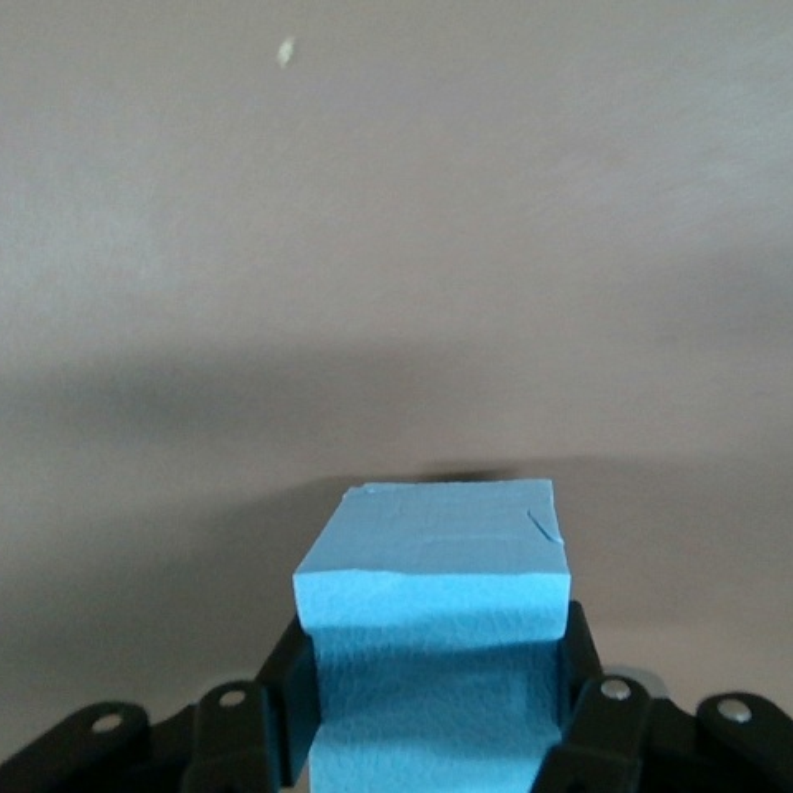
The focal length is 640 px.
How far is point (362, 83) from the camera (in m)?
0.197
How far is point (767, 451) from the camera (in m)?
0.221
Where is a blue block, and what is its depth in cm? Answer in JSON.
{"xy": [433, 587], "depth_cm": 13.2}
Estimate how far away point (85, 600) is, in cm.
22.9
